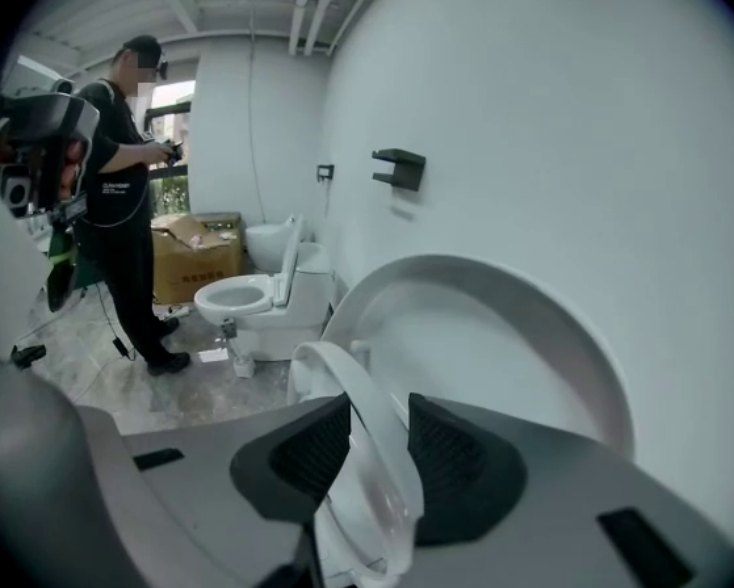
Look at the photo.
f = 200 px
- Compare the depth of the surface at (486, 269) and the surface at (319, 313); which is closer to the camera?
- The surface at (486, 269), I think.
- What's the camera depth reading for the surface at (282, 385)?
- Approximately 1005 mm.
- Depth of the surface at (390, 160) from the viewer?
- That's 531 mm.
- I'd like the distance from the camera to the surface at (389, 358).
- Depth: 222 mm.
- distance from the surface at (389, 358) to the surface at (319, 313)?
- ~825 mm
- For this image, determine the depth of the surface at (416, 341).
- It's about 189 mm away.
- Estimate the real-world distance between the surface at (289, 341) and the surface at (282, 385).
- ~246 mm
